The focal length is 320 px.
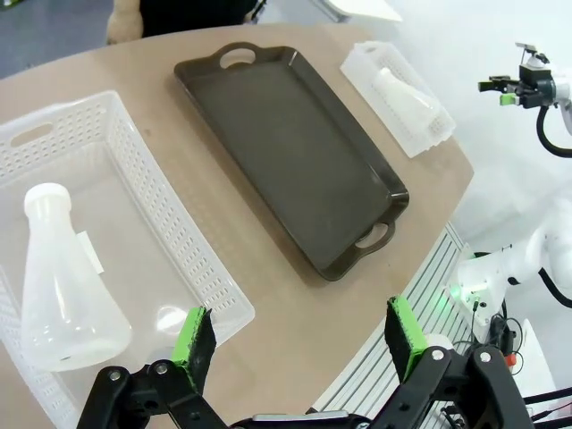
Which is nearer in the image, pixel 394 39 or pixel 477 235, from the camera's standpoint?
pixel 394 39

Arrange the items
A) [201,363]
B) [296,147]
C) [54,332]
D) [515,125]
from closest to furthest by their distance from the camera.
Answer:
[201,363] < [54,332] < [296,147] < [515,125]

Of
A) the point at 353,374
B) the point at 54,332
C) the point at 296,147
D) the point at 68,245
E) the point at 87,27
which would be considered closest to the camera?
the point at 54,332

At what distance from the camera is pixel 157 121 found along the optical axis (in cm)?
40.2

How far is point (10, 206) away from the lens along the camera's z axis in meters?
0.262

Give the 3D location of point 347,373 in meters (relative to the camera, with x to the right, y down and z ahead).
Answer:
(0.116, 0.291, 0.557)

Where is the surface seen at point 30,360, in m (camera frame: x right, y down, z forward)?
(-0.195, 0.108, 0.174)

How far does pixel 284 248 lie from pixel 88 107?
29.8cm

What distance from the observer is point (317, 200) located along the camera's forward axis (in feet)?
1.600

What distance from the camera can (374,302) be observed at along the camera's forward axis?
47.2 cm

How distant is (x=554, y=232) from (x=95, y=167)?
3.067 feet

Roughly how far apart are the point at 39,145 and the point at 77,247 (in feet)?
0.430

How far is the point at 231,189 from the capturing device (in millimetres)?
421

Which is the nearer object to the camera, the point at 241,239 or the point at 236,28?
the point at 241,239

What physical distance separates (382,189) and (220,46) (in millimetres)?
399

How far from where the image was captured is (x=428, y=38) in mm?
1279

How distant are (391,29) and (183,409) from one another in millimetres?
1729

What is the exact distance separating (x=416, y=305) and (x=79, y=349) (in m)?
0.713

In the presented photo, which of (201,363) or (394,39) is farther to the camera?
(394,39)

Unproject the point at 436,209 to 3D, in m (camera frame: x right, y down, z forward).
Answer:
(0.336, -0.021, 0.668)

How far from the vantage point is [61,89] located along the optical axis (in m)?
0.341

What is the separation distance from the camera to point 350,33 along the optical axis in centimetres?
82.3

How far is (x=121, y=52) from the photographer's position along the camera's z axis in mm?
410
